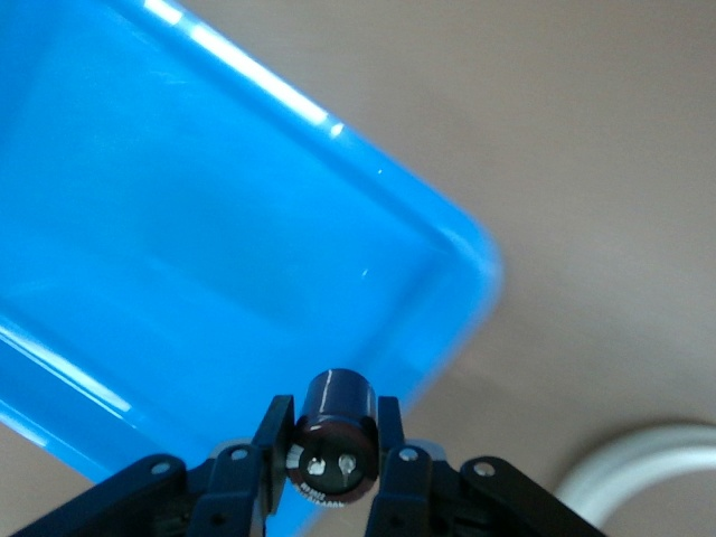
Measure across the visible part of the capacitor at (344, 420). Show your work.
Actual size ≈ 4.8 cm
Opposite edges: (322, 502), (358, 374)
Size in the image = sqrt((358 - 322)^2 + (502 - 374)^2) = 133 px
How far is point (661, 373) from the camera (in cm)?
25.6
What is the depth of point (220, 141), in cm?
24.7
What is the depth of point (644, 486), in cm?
27.3
